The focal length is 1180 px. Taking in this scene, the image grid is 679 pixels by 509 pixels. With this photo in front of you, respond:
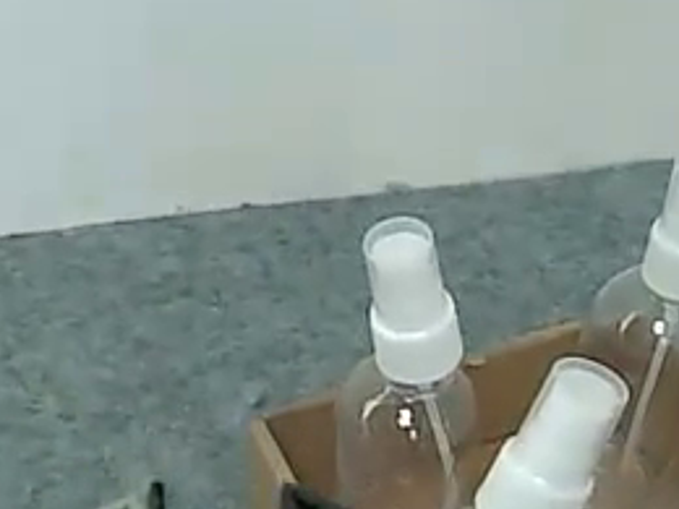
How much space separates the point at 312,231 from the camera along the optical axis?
0.530 meters

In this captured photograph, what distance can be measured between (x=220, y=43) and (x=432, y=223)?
4.99 inches

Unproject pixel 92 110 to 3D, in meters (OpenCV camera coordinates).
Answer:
(-0.105, -0.061, 0.501)

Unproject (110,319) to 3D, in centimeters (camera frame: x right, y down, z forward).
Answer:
(-9.3, 2.7, 47.7)

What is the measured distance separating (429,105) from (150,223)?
13.7cm

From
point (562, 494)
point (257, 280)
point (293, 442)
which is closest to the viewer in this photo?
point (562, 494)

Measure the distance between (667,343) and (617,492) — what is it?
0.206 feet

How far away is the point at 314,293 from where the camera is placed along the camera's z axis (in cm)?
49.8

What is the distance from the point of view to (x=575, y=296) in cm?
50.7

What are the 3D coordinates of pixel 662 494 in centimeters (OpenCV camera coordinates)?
(11.5, 8.6, 42.1)

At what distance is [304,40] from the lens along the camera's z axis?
50.3 cm

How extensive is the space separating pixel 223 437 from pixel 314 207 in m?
0.144

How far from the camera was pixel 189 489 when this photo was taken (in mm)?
416

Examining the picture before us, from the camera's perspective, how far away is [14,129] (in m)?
0.498

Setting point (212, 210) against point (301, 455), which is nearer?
point (301, 455)

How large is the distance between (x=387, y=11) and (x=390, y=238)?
0.741ft

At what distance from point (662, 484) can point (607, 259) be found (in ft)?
0.432

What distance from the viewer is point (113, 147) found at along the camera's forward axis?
0.516 metres

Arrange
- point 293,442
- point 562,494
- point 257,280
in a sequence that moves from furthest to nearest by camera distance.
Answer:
point 257,280 → point 293,442 → point 562,494

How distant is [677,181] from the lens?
34.2 centimetres

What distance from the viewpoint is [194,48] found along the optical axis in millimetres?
492

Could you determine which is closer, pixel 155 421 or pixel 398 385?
pixel 398 385

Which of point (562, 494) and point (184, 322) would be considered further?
point (184, 322)
